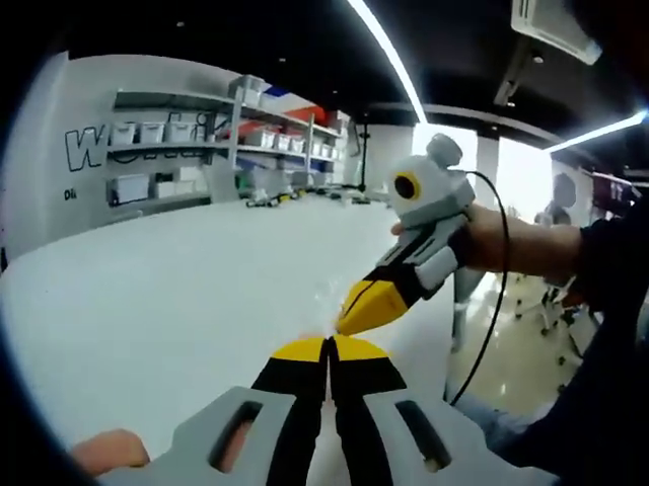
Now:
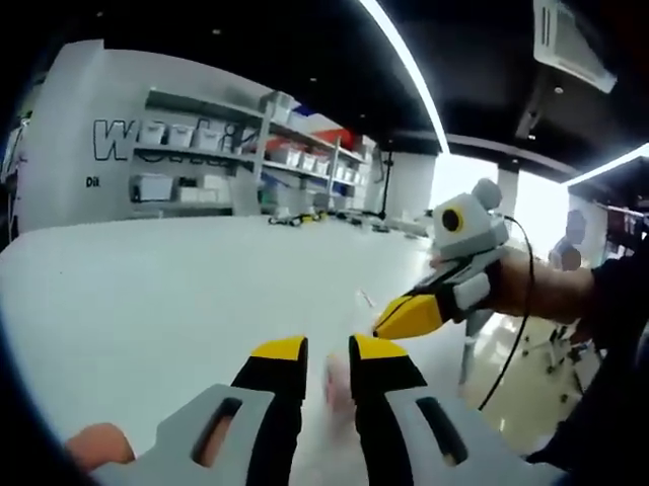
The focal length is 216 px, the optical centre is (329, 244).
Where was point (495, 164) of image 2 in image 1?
[474, 132]
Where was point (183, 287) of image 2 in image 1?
[164, 283]
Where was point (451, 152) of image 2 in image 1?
[429, 121]
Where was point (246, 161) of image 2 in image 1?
[221, 148]
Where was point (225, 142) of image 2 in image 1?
[198, 132]
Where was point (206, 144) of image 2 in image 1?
[178, 136]
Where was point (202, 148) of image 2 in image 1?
[175, 141]
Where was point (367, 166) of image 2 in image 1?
[343, 140]
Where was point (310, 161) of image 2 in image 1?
[285, 141]
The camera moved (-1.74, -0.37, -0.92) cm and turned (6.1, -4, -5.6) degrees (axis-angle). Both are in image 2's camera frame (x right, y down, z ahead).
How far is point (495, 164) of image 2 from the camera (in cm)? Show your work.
In image 1: (474, 132)
Lens distortion: too large to triangulate
Depth by eye ≈ 384.2 cm
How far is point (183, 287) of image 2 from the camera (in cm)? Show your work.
In image 1: (164, 283)
Lens distortion: too large to triangulate
Depth by eye ≈ 33.0 cm
